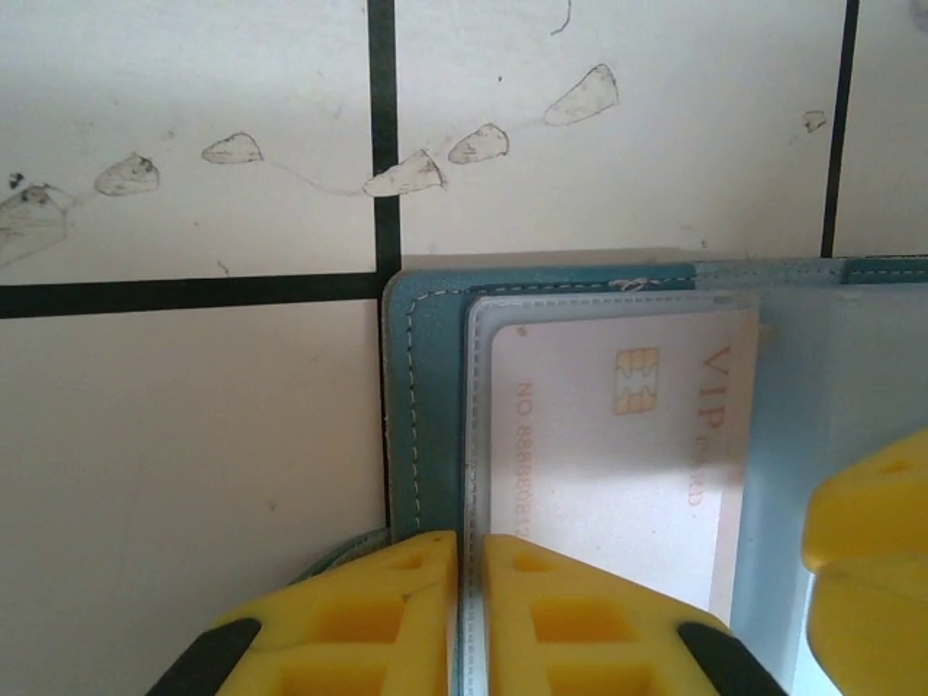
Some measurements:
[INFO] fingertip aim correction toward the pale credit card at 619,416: 2.6 cm to the right, 1.9 cm up
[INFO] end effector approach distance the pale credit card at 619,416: 1.4 cm
